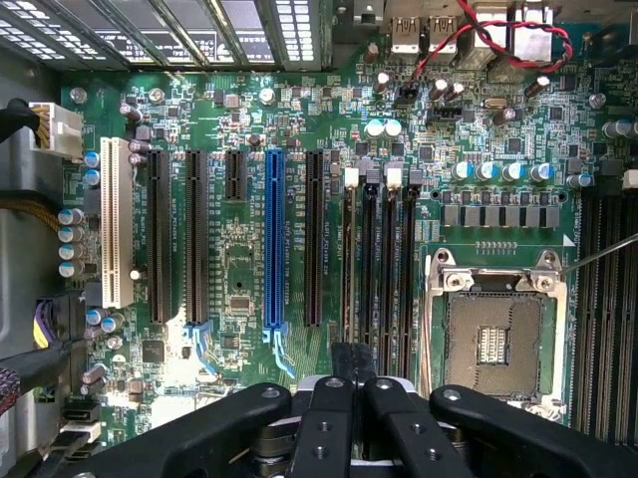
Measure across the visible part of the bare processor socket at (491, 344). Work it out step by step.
Actual size ≈ 4.9 cm
Opposite edges: (447, 343), (538, 346)
Size in pixels = √((538 - 447)² + (346 - 343)²) = 91 px
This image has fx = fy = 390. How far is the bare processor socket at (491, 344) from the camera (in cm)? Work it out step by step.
Distance = focal length × actual size / size in pixels = 390 × 4.9 / 91 = 21.0 cm
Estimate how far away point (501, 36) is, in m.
0.171
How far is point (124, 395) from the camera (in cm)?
21.1
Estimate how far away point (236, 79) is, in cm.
20.2
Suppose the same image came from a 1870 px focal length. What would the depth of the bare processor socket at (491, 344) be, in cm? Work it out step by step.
Distance = focal length × actual size / size in pixels = 1870 × 4.9 / 91 = 100.7 cm
